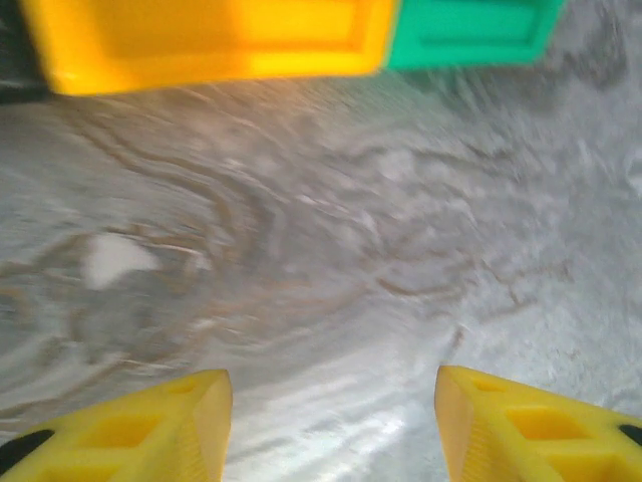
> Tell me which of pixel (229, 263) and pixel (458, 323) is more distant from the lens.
Pixel (458, 323).
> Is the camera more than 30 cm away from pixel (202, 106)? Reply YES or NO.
NO.
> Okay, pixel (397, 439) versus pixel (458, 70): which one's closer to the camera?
Pixel (397, 439).
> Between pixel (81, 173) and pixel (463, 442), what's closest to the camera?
Pixel (463, 442).
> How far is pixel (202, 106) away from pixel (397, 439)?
15.9 cm.
